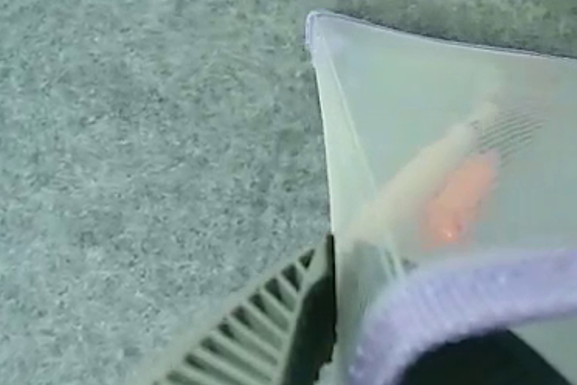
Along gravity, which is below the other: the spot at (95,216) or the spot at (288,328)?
spot at (95,216)
